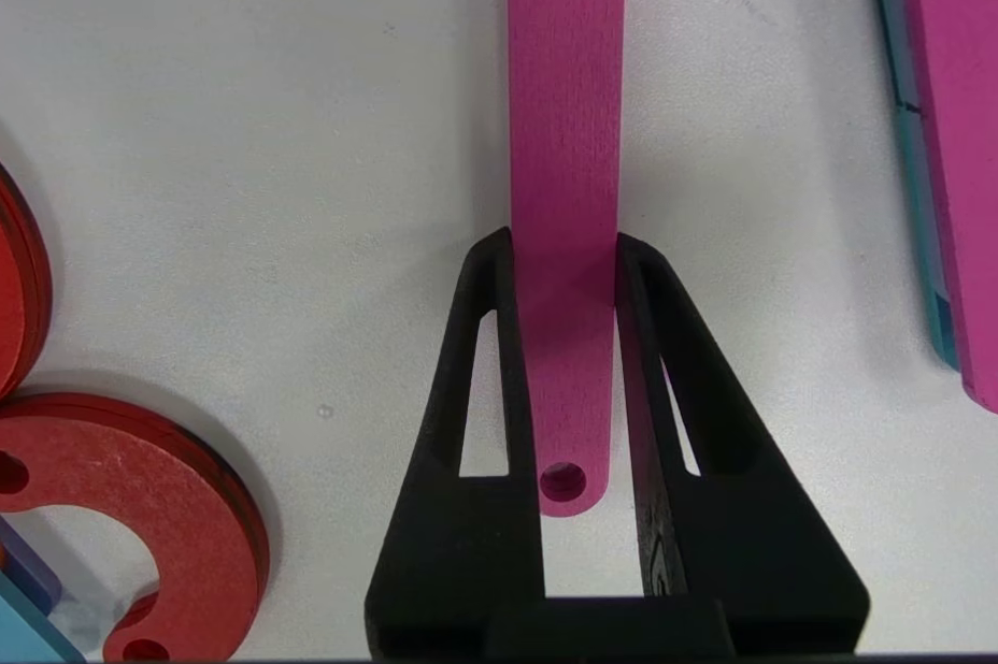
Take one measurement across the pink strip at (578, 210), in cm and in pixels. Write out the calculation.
Actual size ≈ 1.6 cm
Edges: (512, 210), (616, 210)
Apparent size = 616 - 512 = 104 px
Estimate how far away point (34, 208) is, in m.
0.120
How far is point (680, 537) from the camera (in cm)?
7.1
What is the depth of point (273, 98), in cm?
11.5
